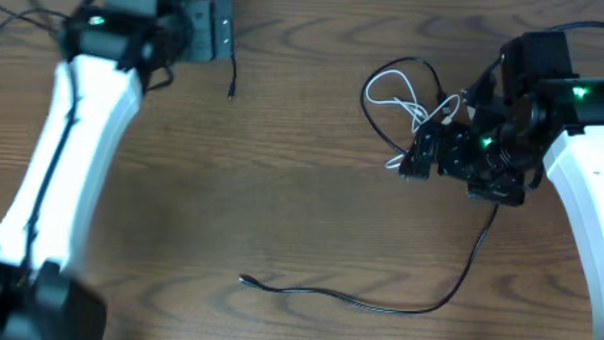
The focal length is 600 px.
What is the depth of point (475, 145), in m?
0.658
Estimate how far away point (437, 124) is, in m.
0.698
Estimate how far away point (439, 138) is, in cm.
69.5
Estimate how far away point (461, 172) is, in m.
0.670
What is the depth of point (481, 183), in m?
0.674
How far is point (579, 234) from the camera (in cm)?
48.8
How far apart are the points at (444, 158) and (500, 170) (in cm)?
6.1
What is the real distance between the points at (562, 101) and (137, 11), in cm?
38.2
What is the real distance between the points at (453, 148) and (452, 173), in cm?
2.9
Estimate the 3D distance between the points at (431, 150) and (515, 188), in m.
0.105
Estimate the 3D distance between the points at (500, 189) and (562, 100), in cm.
19.0
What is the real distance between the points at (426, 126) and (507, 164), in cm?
10.6
